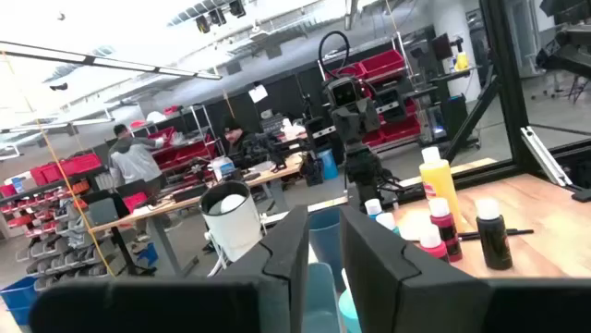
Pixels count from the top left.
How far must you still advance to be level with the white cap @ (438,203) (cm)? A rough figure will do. 32 centimeters
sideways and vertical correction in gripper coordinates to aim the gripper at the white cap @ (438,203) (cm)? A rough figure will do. 20 centimeters to the right, then 15 centimeters down
